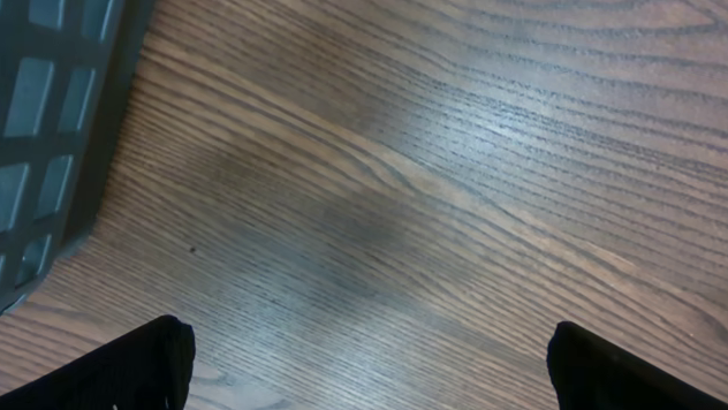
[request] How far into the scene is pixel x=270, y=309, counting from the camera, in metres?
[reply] 0.21 metres
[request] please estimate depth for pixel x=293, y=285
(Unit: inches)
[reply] 8 inches
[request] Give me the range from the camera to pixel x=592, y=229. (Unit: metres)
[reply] 0.20 metres
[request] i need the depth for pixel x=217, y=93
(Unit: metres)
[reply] 0.19 metres
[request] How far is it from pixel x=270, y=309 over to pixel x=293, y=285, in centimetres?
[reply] 2 centimetres
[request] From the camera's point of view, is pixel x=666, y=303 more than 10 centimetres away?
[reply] Yes
